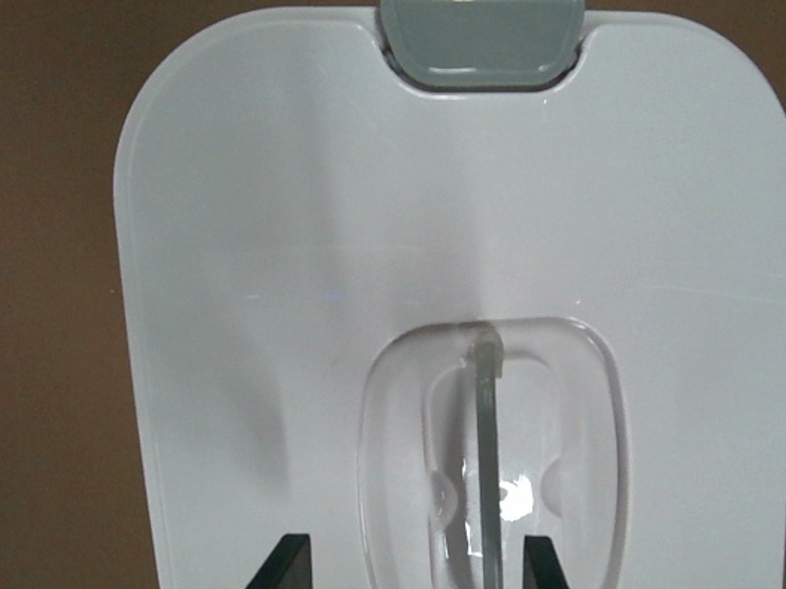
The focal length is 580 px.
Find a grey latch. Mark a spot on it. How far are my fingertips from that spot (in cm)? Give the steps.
Where the fingertips would meet: pixel (415, 582), depth ≈ 16.4 cm
Grey latch: pixel (449, 43), depth ≈ 17.7 cm
Forward = object depth - fingertip depth = 17.7 - 16.4 = 1.3 cm
Right of the fingertips ≈ 1.0 cm
Down from the fingertips ≈ -16.1 cm
Distance = √(forward² + right² + down²) = √(1.3² + 1.0² + (-16.1)²) = 16.2 cm
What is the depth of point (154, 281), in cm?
18.1
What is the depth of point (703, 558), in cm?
22.4
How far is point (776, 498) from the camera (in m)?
0.224
